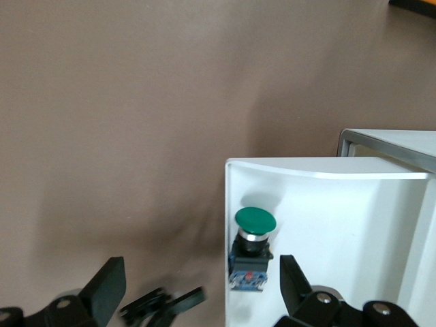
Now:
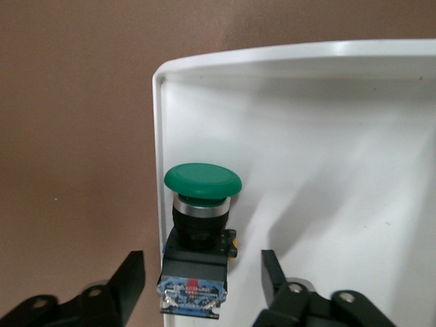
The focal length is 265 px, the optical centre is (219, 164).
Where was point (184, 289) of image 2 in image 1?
[244, 277]
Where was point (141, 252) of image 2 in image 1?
on the gripper
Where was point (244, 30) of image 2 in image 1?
[263, 105]
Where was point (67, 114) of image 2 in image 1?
[138, 160]
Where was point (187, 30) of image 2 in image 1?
[225, 105]
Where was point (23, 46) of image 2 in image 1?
[108, 116]
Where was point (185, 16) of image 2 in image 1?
[224, 95]
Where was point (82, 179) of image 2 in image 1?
[148, 203]
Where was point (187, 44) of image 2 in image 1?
[224, 114]
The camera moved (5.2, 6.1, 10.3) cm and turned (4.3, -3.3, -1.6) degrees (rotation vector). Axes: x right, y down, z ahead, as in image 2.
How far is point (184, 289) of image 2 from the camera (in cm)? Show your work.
In image 1: (244, 277)
Lens distortion: small
With the camera's turn undone = (244, 277) rotated by (-4.3, 3.3, 1.6) degrees = (257, 303)
Shift in x = 257 - 184 = 73 px
Pixels from centre = 257 - 219 = 38 px
Depth = (focal length × move right - pixels from centre × move ahead) / shift = (265 × 5.2 - 38 × 10.3) / 73 = (1378 - 391.4) / 73 = 986.6 / 73 = 13.5 cm
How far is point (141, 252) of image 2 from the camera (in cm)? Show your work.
In image 1: it moves with the camera, so can't triangulate
Estimated depth ≈ 15.4 cm
